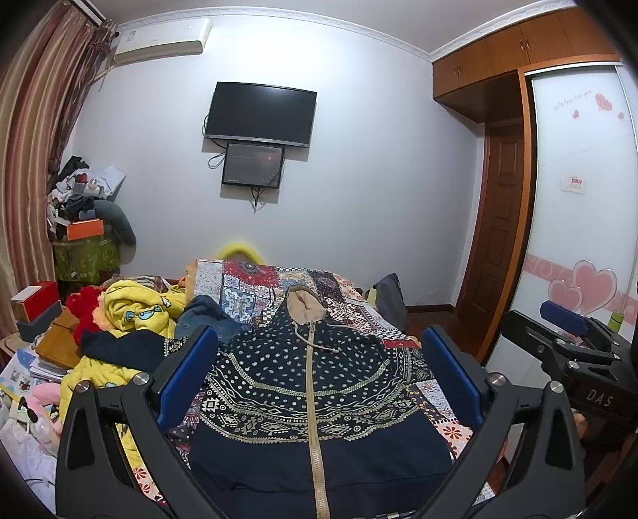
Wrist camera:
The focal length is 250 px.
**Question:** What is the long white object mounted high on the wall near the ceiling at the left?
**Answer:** It is a wall-mounted air conditioning unit.

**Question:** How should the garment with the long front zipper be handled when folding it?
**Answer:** Lay it flat and fold the sleeves inward.

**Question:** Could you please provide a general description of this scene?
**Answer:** The photo shows a bedroom with pale walls, striped curtains and a bed on which a patterned garment is spread out. Clothes and other belongings are piled up on the left, while a door and a white wardrobe panel decorated with pink hearts stand on the right. Dark mechanical gripper parts with blue pads extend into the foreground.

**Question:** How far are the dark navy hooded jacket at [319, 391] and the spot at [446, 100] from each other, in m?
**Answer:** 2.266 metres.

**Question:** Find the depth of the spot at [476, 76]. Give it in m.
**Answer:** 1.076 metres.

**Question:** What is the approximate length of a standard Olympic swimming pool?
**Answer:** A standard Olympic swimming pool is 50 metres long.

